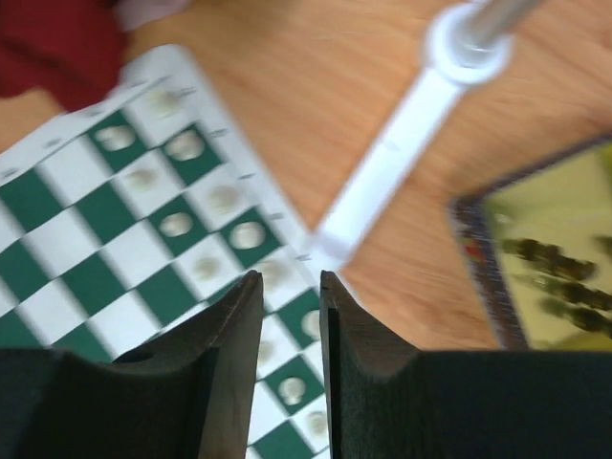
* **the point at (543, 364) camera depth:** 1.3 inches
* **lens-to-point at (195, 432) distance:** 2.5 inches
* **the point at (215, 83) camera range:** 11.7 inches
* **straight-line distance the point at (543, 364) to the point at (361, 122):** 11.4 inches
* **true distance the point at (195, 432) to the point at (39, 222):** 11.5 inches
